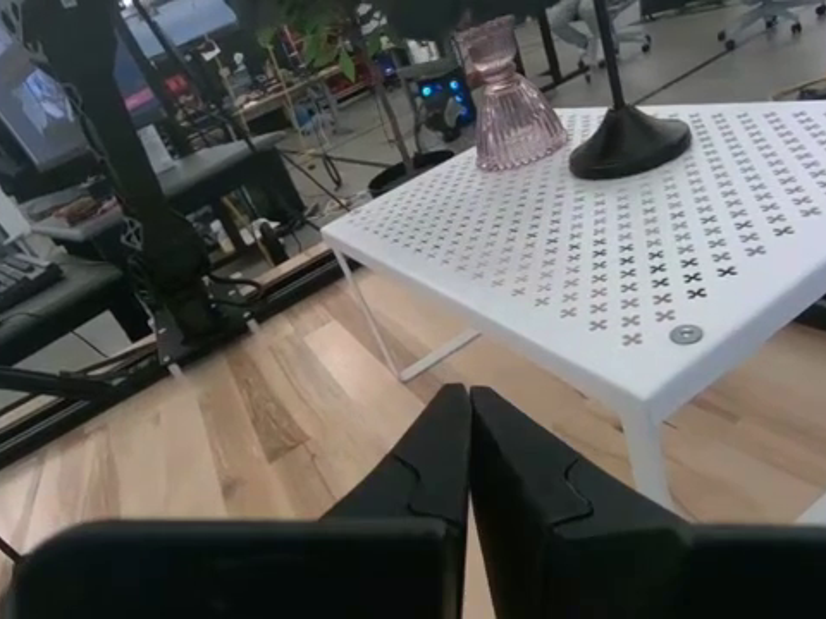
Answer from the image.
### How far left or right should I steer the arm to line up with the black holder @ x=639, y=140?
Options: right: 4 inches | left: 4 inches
right: 4 inches

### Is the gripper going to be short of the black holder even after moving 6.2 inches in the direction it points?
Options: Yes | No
Yes

